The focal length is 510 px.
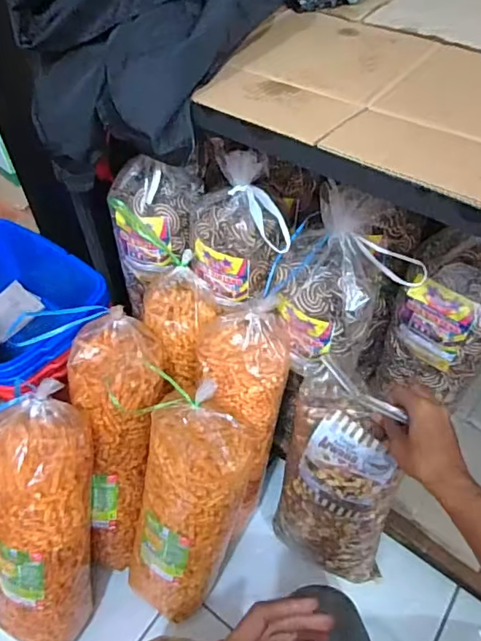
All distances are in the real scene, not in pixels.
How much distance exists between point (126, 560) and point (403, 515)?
1.699 ft

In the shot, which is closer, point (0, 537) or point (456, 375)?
point (0, 537)

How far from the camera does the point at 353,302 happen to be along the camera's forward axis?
722mm

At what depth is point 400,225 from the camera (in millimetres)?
791

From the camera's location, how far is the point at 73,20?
605mm

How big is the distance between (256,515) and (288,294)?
528 mm

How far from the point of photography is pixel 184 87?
1.894 ft

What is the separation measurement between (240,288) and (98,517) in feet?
1.46

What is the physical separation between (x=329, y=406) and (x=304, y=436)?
0.06 m

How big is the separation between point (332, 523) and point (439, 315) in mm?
363

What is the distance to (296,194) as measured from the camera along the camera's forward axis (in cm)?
87.2

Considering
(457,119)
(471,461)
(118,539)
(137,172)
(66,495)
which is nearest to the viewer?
(457,119)

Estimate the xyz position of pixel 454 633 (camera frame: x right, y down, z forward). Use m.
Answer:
(0.363, 0.531, 0.888)

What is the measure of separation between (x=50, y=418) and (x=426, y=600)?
0.73m

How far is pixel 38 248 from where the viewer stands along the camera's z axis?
124.4 centimetres

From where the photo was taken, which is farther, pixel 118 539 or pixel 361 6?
pixel 118 539

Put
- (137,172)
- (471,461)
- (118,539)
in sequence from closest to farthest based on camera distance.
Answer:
(137,172) → (118,539) → (471,461)

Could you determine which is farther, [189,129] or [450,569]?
[450,569]

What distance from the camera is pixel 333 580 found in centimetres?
95.7

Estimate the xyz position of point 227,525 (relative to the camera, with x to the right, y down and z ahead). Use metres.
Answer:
(-0.019, 0.307, 0.773)

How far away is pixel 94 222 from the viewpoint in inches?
38.88

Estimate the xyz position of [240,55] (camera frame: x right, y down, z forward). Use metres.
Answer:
(0.000, -0.351, 0.672)

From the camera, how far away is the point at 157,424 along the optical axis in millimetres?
717
